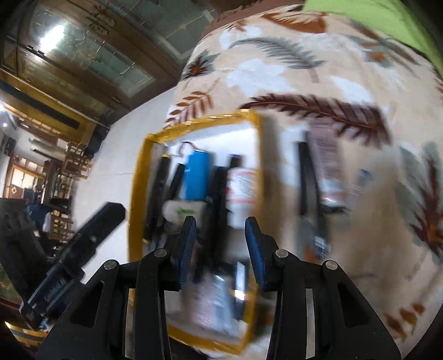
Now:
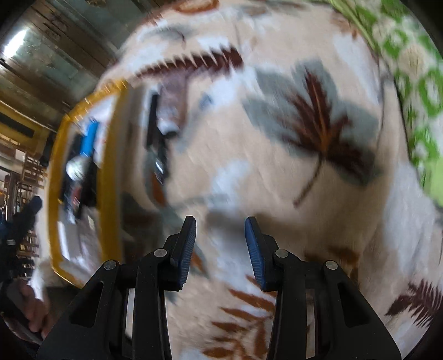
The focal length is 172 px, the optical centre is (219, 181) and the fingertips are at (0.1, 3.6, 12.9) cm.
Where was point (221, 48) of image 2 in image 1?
[365, 102]
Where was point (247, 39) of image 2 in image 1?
[385, 98]
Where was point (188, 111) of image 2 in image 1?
[348, 182]
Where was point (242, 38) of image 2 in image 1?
[378, 94]
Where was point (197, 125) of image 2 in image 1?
[360, 203]
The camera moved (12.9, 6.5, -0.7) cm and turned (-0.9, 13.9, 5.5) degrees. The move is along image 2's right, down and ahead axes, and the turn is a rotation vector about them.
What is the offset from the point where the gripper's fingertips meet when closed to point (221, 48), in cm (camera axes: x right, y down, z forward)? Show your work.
In image 1: (365, 102)
Lens distortion: too large to triangulate
Depth by eye: about 17.9 cm
Right of the camera: about 0.3 cm
Down from the camera: about -17.9 cm
From the fingertips = (right, down, depth) - fingertips = (0.3, -17.9, 17.9) - (0.1, 3.6, 12.9) = (0.2, -21.5, 5.0) cm
Between the fingers? no
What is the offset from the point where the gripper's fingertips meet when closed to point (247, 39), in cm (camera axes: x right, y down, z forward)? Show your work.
In image 1: (385, 98)
Lens distortion: too large to triangulate
Depth by eye: about 16.8 cm
Right of the camera: about 3.6 cm
Down from the camera: about -19.0 cm
From the fingertips = (right, down, depth) - fingertips = (3.6, -19.0, 16.8) - (0.1, 3.6, 12.9) = (3.5, -22.6, 3.9) cm
Between the fingers? no
